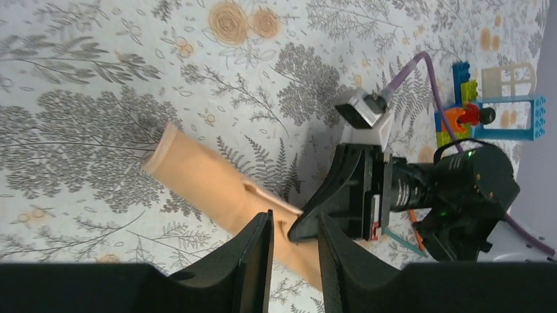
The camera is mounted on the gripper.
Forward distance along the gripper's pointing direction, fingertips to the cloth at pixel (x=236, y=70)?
~19.8 cm
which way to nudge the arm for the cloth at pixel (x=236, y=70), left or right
left
